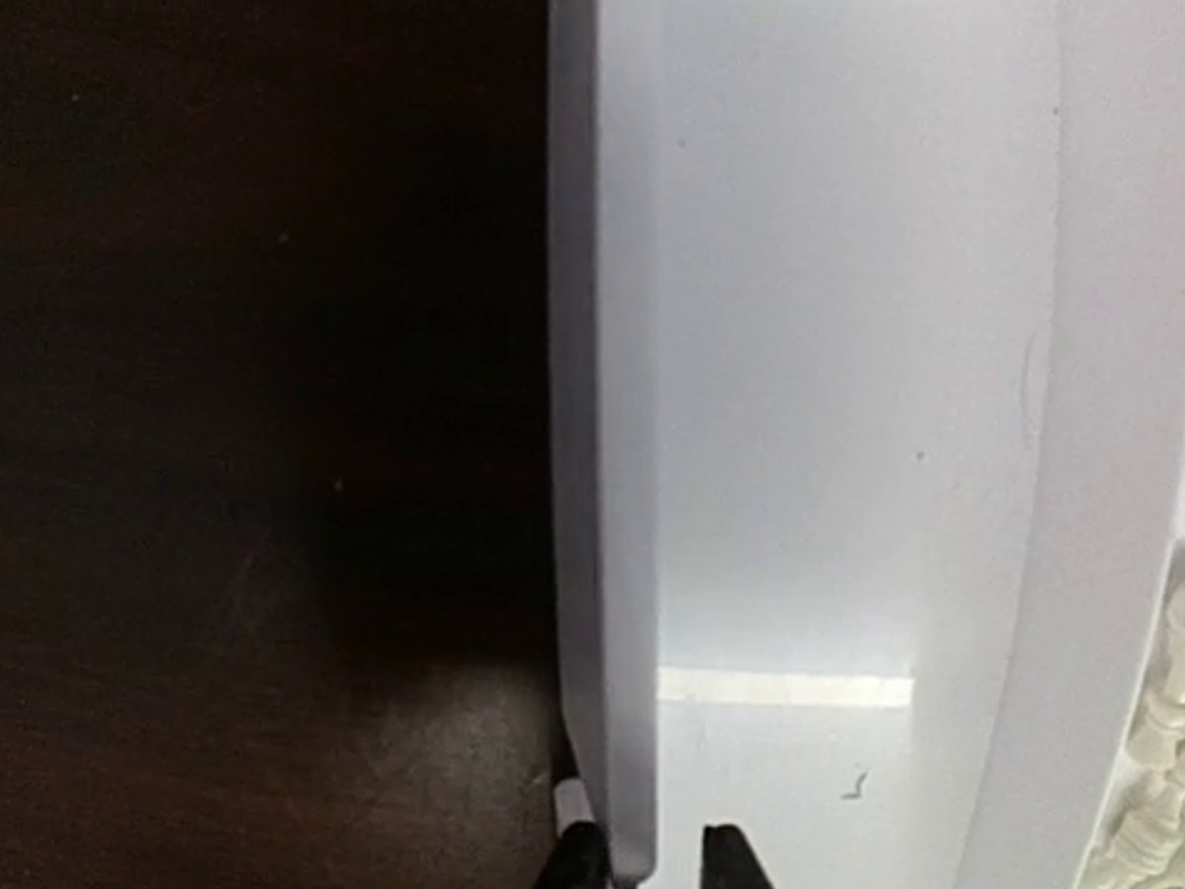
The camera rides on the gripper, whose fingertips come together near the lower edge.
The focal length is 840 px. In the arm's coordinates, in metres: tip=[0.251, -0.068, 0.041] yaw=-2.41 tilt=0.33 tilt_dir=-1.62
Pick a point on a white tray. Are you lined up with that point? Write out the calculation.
White tray: at (905, 413)
Going straight down, the gripper lands at: (607, 726)
Offset right in the image ≈ 0.046 m
Offset up in the image ≈ 0.049 m
Image right, in the arm's axes = (cos(yaw), sin(yaw)) = (cos(-2.41), sin(-2.41)) = (-0.744, -0.668)
Image up, in the arm's axes = (-sin(yaw), cos(yaw)) = (0.668, -0.744)
Move = offset right · image right + offset up · image up = 0.046 · (-0.744, -0.668) + 0.049 · (0.668, -0.744) = (-0.001, -0.067) m
New position = tip + move = (0.251, -0.068) + (-0.001, -0.067) = (0.250, -0.135) m
Distance to move = √((-0.001)² + (-0.067)²) = 0.067 m
Lined up (within 0.02 m)? 0.067 ≥ 0.02, so no
